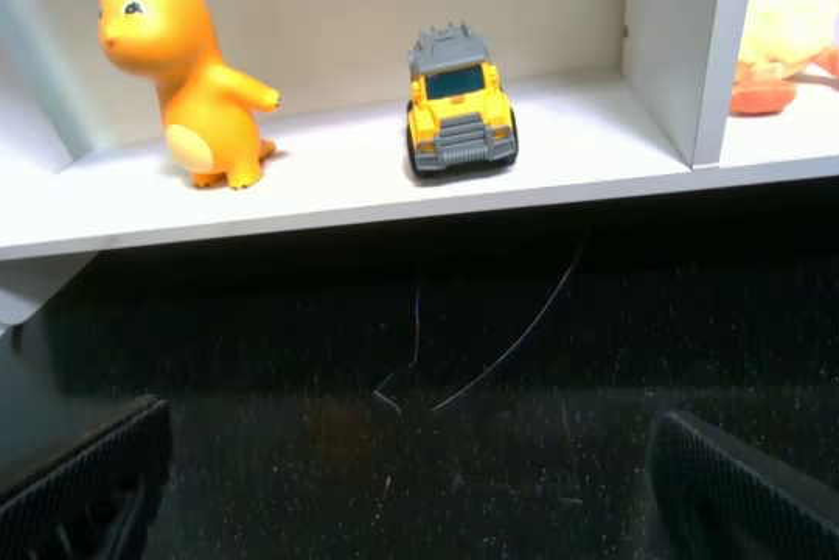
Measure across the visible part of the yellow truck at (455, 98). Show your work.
True size ≈ 5.3 cm
Edge pixels: (409, 104), (503, 92)
Size in pixels = √((503 − 409)² + (104 − 92)²) = 95 px
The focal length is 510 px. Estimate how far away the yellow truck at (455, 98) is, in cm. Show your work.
Distance = focal length × true size / size in pixels = 510 × 5.3 / 95 = 28.5 cm
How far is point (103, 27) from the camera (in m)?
0.286
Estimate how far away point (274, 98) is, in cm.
34.2
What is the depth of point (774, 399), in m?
0.243
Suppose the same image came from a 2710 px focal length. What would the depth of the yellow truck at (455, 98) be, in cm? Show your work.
Distance = focal length × true size / size in pixels = 2710 × 5.3 / 95 = 151.2 cm
